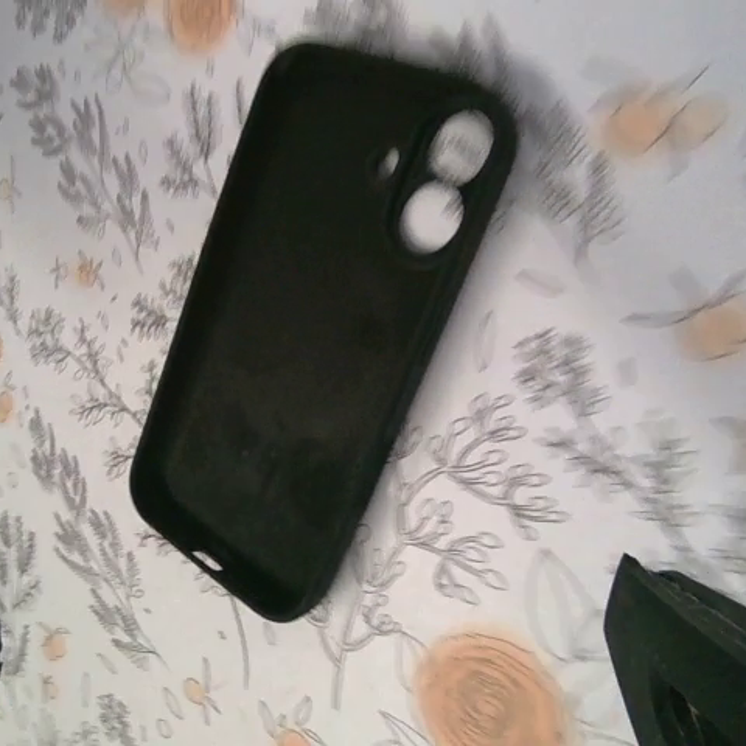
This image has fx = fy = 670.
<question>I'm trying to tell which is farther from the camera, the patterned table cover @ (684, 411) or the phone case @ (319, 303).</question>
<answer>The phone case</answer>
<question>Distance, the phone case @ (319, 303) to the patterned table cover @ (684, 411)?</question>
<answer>9.4 centimeters</answer>
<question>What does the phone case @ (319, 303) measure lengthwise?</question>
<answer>15.8 centimeters</answer>
